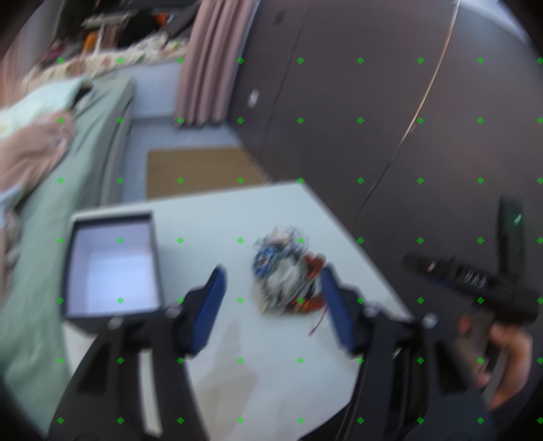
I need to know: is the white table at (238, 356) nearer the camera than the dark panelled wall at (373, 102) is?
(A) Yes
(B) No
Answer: (A)
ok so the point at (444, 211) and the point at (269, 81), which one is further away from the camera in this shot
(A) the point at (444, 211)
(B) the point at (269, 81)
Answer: (B)
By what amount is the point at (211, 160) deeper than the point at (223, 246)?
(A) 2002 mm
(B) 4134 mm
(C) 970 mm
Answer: (C)
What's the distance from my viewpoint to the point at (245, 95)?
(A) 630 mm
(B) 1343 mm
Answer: (B)
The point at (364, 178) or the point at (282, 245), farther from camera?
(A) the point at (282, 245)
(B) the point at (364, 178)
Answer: (B)
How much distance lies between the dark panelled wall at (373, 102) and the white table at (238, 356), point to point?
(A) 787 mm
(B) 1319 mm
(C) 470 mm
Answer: (A)
